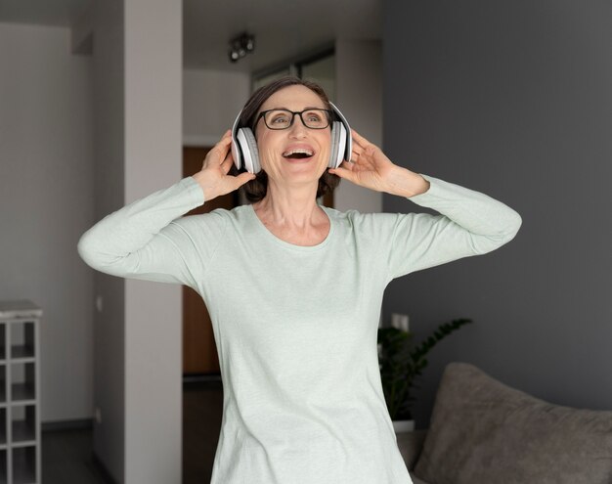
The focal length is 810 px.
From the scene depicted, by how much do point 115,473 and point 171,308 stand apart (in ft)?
3.35

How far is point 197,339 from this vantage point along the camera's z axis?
7.70 m

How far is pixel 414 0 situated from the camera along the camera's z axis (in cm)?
413

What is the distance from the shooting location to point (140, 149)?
411 cm

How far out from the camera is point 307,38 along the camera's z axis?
19.8ft

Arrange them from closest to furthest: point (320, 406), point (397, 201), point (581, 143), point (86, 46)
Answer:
1. point (320, 406)
2. point (581, 143)
3. point (397, 201)
4. point (86, 46)

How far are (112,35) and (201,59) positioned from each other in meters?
2.55

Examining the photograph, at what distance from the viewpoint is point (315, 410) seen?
1.28 meters

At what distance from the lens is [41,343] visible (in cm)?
586

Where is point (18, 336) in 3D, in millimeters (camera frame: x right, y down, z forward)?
(-2028, 668, 5699)

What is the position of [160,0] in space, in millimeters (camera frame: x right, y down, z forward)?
(-742, -1235, 4137)

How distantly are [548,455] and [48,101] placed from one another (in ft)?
15.0

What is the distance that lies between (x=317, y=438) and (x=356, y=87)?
5032 millimetres

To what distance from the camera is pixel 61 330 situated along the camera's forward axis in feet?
19.5

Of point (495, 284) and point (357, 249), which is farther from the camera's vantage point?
point (495, 284)

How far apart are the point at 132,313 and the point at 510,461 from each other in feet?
7.12

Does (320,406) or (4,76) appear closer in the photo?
(320,406)

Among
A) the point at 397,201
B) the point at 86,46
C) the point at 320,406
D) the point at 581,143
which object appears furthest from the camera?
the point at 86,46

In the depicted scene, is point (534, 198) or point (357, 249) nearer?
point (357, 249)

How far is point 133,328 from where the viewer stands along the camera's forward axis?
4.15 metres

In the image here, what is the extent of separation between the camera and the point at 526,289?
3209 millimetres

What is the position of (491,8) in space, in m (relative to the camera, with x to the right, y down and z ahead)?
(0.79, -1.00, 3.47)

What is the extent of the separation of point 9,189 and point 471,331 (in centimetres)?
371
